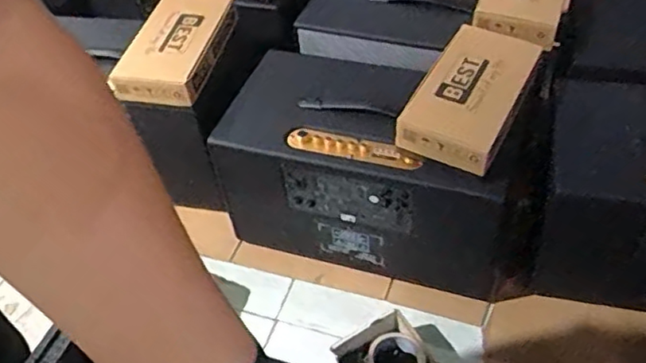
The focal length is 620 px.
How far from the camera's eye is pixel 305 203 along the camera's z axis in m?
1.08

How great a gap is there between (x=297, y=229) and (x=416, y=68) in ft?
1.21

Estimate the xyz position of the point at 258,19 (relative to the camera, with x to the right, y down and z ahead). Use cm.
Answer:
(-13.5, -33.8, 129.5)

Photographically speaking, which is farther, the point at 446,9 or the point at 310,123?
the point at 446,9

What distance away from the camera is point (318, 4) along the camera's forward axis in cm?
130.8

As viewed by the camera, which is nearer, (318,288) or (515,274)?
(515,274)

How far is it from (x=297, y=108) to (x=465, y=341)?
0.49 meters

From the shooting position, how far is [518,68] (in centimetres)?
101.0

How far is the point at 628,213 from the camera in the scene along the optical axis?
0.89 meters

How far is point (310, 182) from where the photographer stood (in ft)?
3.38

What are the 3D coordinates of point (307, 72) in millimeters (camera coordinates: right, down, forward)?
(-29, -204, 1155)

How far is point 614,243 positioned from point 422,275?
312 mm

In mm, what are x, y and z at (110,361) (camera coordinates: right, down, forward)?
(-100, 85, 293)

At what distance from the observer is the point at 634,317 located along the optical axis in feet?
3.51

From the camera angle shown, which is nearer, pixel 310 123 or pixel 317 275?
pixel 310 123

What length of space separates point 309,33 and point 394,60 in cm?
21.5

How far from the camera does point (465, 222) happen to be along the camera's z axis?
0.97 metres

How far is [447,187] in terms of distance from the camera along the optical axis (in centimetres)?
94.7

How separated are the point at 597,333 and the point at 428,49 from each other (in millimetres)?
571

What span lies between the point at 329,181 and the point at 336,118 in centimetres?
11.7

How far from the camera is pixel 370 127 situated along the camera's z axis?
101.6cm
